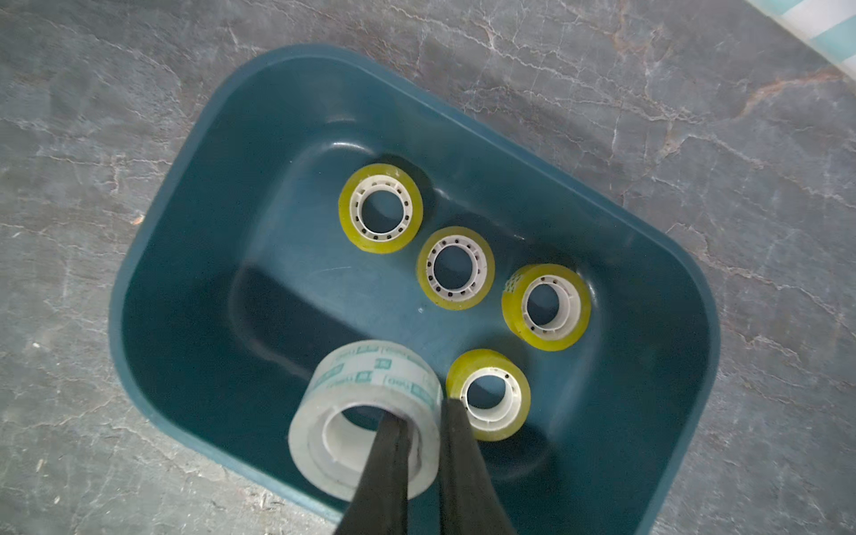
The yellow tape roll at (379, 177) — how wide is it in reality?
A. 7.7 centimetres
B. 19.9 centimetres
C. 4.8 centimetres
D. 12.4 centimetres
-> C
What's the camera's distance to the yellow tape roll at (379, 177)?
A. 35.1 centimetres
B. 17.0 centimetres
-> B
